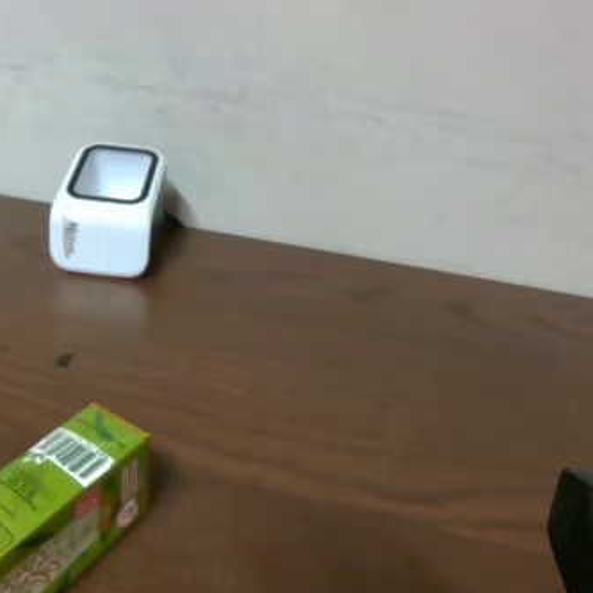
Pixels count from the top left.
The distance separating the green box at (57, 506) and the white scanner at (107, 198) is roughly 32.0 cm.
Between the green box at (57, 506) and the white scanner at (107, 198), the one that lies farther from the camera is the white scanner.
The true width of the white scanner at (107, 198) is 8.9 cm.
